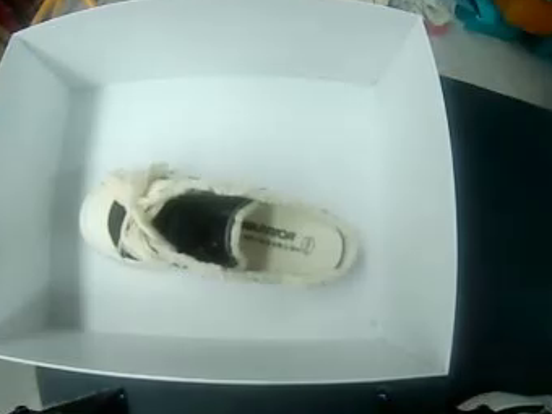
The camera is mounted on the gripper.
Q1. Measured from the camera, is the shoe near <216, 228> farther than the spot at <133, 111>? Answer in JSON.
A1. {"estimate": false}

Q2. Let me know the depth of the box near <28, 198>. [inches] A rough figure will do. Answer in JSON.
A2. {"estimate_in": 11}

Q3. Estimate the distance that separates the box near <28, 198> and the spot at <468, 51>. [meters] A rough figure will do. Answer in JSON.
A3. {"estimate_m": 1.74}

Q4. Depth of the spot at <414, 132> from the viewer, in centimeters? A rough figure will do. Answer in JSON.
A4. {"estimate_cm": 28}

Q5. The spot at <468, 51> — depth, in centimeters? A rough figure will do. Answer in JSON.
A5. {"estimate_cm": 133}

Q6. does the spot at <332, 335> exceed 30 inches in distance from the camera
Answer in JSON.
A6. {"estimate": false}

